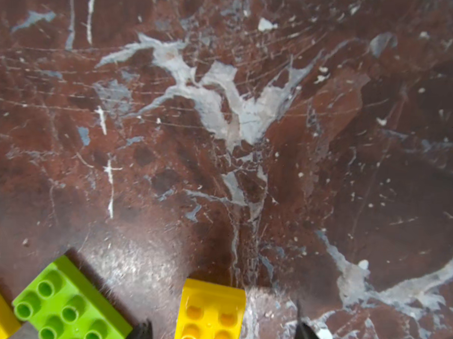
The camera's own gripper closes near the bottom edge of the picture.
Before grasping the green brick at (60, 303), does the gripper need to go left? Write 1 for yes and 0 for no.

1

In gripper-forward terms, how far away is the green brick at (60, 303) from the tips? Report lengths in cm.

2.6 cm

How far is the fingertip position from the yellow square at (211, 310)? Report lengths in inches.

1.1 in

